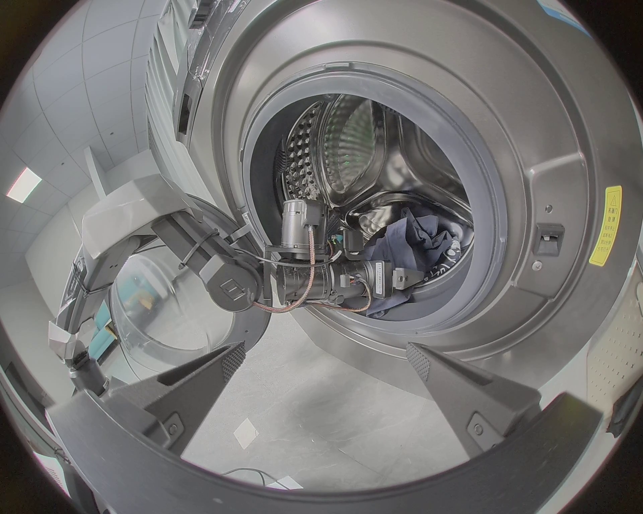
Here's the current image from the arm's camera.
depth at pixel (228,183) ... 27.5 centimeters
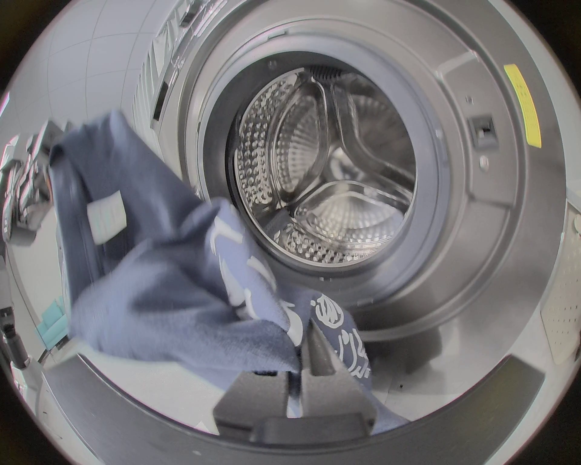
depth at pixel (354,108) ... 30.5 centimeters
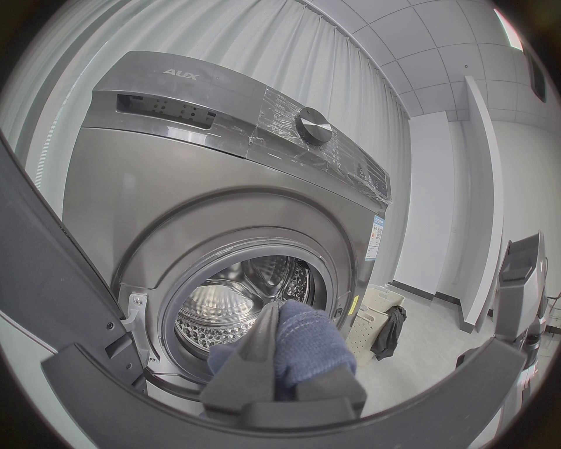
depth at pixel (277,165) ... 18.6 centimeters
